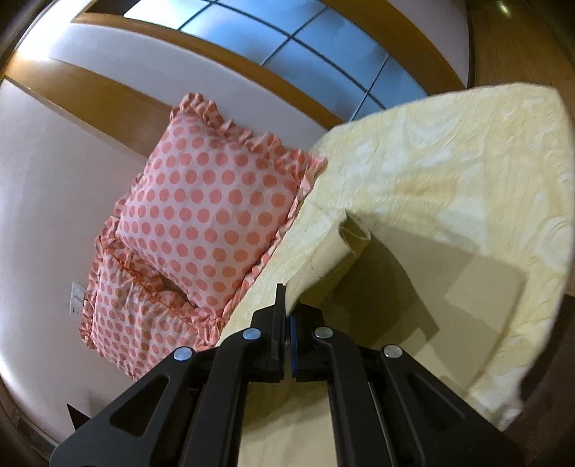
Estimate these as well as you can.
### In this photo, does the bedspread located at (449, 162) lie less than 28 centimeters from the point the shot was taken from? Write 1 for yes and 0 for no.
1

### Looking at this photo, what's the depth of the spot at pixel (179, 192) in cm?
41.2

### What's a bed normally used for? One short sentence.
It's used for sleeping or resting on.

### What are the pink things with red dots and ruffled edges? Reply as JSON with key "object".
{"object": "pillows"}

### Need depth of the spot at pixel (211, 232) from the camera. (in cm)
41.1

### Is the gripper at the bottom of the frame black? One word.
Yes

